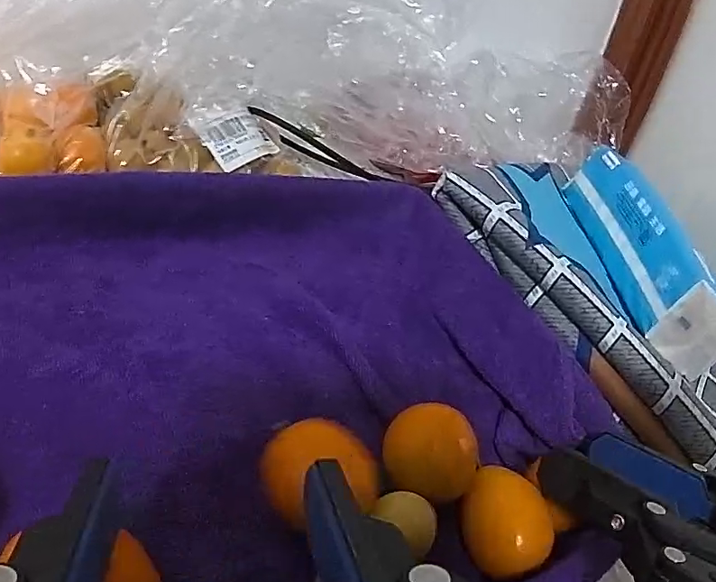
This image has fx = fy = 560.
Prompt: Does the camera see the blurred orange at pixel (311, 441) from a shorter distance than the purple towel at pixel (87, 320)? Yes or no?
Response: Yes

Prompt: Say which is more distant from the camera: pixel (475, 197) or pixel (527, 22).
Response: Pixel (527, 22)

Prompt: What is the true 3D distance from the purple towel at pixel (87, 320) to pixel (527, 22)? Give it in millimeters. No need to be exact.
Response: About 498 mm

